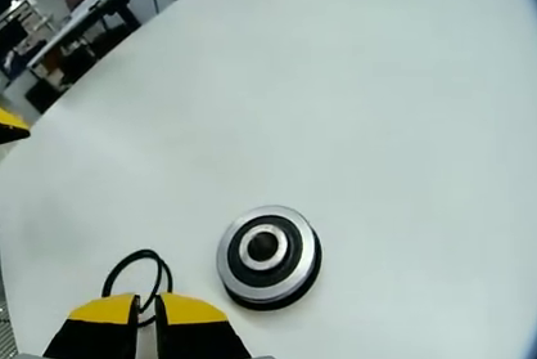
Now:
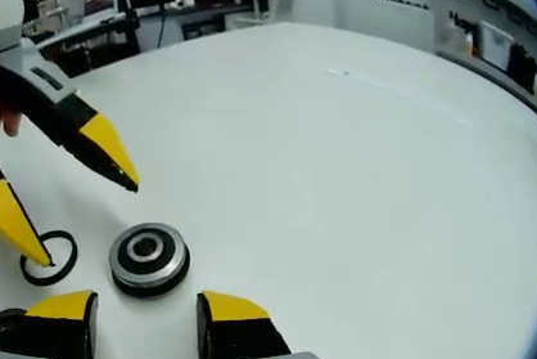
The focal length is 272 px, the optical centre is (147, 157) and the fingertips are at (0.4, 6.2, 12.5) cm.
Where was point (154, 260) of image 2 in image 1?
[278, 263]
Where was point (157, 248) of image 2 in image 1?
[279, 246]
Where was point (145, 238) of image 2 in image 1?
[258, 234]
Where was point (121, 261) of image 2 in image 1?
[235, 273]
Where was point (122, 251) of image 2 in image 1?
[233, 260]
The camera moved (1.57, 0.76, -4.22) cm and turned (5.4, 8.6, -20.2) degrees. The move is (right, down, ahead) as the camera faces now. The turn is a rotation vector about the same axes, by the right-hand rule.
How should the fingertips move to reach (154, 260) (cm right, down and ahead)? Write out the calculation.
In image 1: (278, 263)
Lens distortion: too large to triangulate
Depth ≈ 13.2 cm
Right of the camera ≈ 0.4 cm
Down from the camera ≈ 5.2 cm
Offset = (right, down, depth) - fingertips = (0.4, 5.2, 13.2) - (0.4, 6.2, 12.5) = (0.0, -1.0, 0.7) cm
Between the fingers? maybe
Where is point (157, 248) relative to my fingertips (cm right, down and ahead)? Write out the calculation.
In image 1: (279, 246)
Lens distortion: too large to triangulate
Depth ≈ 13.7 cm
Right of the camera ≈ 0.5 cm
Down from the camera ≈ 4.8 cm
Offset = (right, down, depth) - fingertips = (0.5, 4.8, 13.7) - (0.4, 6.2, 12.5) = (0.1, -1.4, 1.2) cm
Between the fingers? maybe
